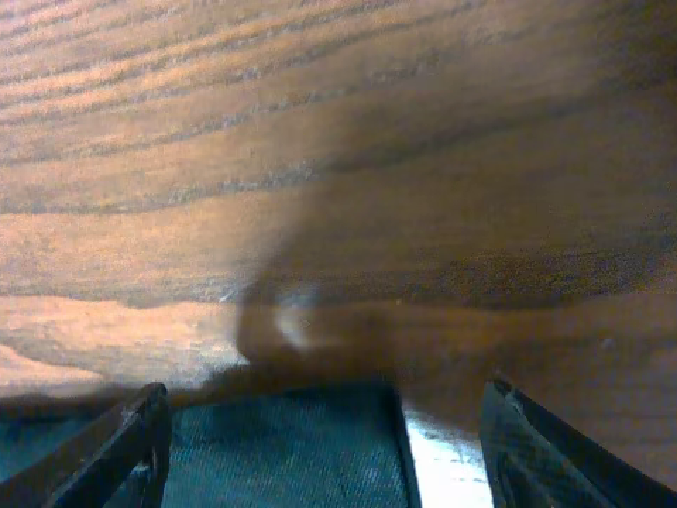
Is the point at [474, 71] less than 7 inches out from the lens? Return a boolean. True
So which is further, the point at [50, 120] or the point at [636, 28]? The point at [50, 120]
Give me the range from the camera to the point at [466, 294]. ~4.0 inches
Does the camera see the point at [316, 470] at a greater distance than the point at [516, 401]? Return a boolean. True
